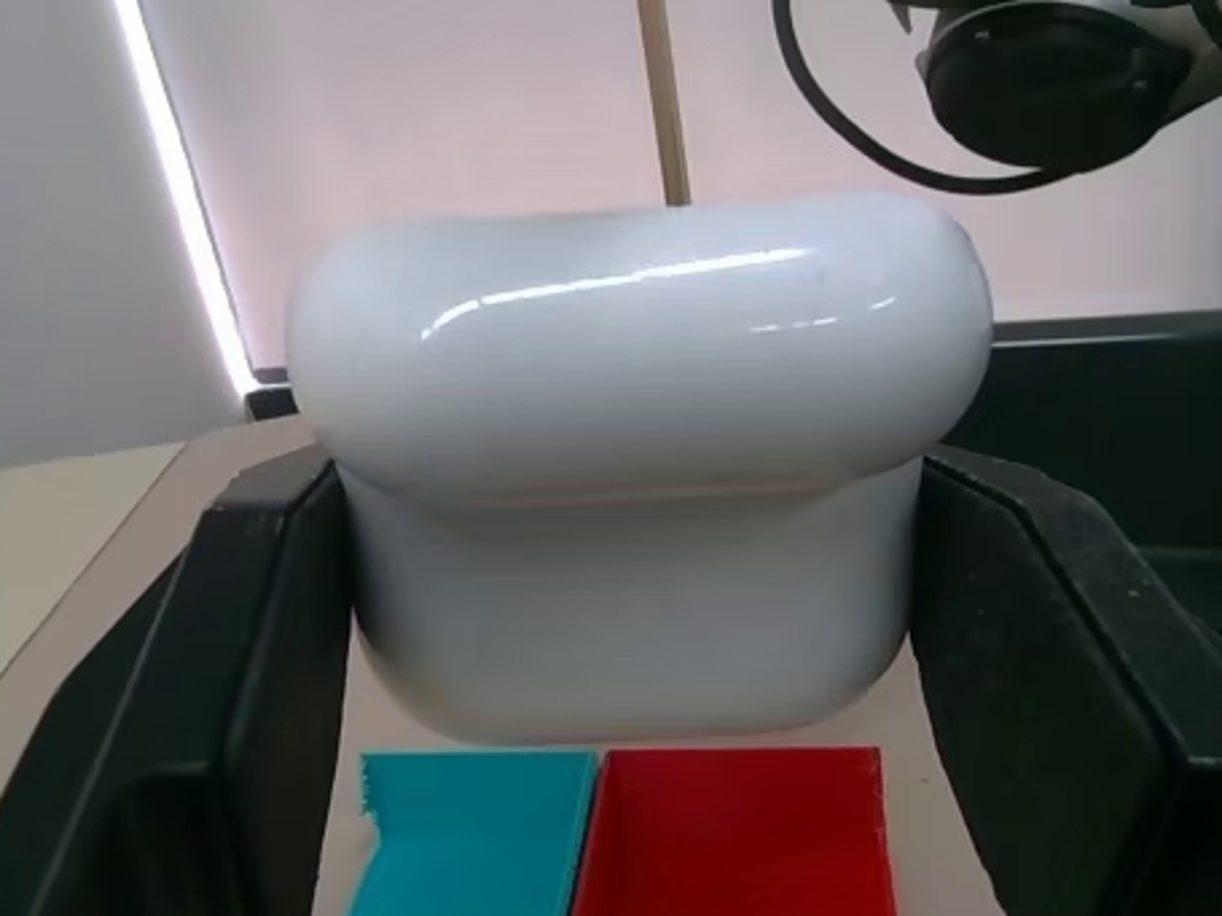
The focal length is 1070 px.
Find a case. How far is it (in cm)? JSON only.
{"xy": [637, 471], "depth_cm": 7.9}
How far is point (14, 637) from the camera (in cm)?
47.7
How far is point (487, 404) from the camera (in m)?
0.08
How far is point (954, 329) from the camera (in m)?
0.07
